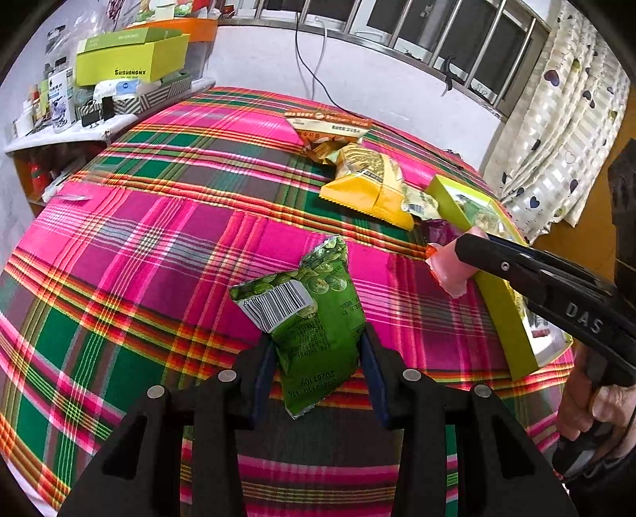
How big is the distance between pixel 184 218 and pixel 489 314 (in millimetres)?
303

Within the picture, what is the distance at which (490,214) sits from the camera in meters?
0.236

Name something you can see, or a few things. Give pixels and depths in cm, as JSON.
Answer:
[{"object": "lime-green tray", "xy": [497, 302], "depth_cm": 19.5}, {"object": "green snack packet", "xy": [314, 314], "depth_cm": 10.1}]

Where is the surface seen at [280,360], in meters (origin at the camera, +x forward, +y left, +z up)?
(0.102, 0.016, -0.042)

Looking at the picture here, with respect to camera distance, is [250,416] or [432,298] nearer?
[250,416]

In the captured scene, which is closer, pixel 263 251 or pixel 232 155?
pixel 263 251

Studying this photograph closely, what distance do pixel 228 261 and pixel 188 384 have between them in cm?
8.9

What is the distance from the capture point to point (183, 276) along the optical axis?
0.488 feet

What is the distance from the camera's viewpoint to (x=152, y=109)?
0.346 m

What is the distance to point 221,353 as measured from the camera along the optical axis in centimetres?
12.7

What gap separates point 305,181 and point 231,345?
189 millimetres

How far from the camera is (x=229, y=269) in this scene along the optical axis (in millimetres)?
162

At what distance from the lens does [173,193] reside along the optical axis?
7.55 inches

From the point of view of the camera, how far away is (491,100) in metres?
0.556

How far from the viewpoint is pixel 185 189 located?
200 mm

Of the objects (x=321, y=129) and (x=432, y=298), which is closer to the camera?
(x=432, y=298)

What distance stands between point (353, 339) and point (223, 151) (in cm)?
26.1

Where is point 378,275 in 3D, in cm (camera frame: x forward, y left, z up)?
(19.6, -5.1, -0.7)
